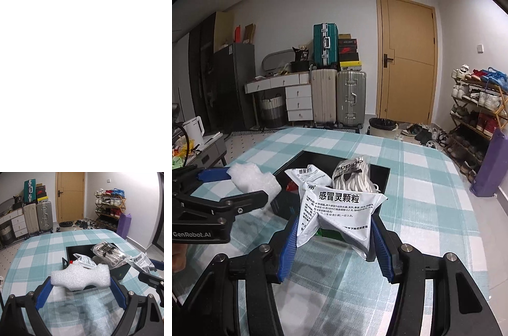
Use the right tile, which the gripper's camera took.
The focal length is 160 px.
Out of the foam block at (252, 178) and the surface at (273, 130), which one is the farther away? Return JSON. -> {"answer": "surface at (273, 130)"}
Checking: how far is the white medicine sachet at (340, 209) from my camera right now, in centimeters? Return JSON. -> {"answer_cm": 12.1}
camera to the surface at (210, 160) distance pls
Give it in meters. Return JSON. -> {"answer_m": 0.873}
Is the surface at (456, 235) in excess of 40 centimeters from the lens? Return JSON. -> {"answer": false}
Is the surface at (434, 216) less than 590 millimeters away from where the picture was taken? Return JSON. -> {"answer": true}
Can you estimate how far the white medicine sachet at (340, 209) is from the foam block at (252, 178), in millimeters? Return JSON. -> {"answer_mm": 118}
